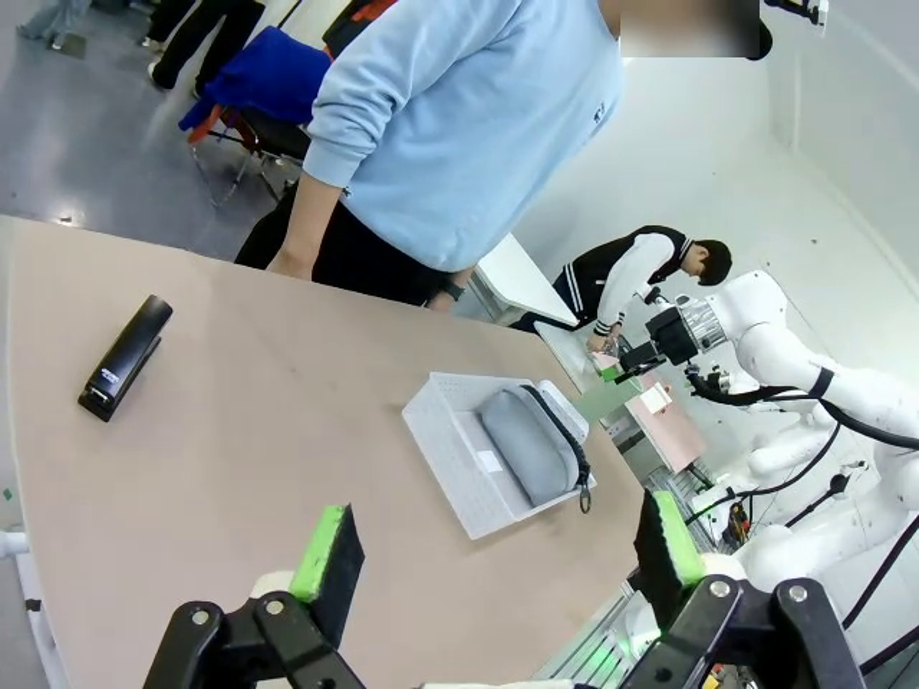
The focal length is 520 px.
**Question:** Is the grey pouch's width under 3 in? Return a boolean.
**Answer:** False

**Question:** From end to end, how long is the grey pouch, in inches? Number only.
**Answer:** 7

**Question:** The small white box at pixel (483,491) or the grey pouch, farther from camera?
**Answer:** grey pouch

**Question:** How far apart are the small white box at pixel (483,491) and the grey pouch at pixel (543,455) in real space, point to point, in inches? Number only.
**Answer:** 7

